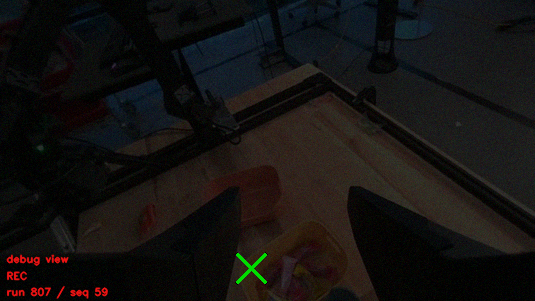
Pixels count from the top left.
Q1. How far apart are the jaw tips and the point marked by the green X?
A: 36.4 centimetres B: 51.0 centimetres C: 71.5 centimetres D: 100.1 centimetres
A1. A

